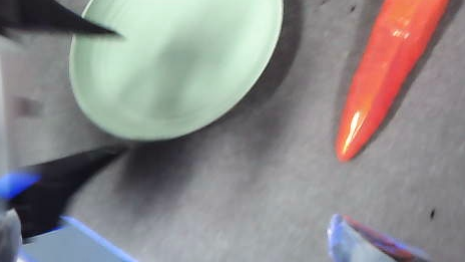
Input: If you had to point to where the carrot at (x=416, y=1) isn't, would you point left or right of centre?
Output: Left.
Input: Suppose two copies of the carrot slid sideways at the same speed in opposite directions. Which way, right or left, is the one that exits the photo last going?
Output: Left.
